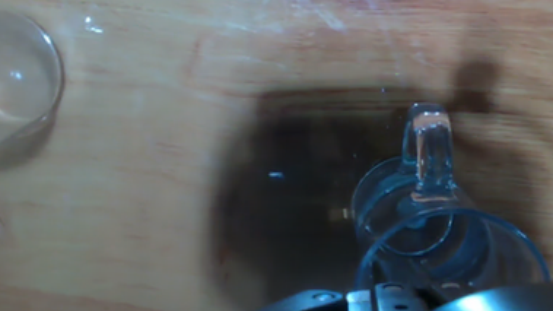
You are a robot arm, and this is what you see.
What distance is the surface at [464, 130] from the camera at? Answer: It's about 42 centimetres away.
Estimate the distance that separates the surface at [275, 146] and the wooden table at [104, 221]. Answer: Roughly 13 centimetres in a straight line.
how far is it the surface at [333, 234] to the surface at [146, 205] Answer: 13 centimetres
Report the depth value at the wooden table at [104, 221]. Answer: It's about 45 centimetres away.
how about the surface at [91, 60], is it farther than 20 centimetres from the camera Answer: yes
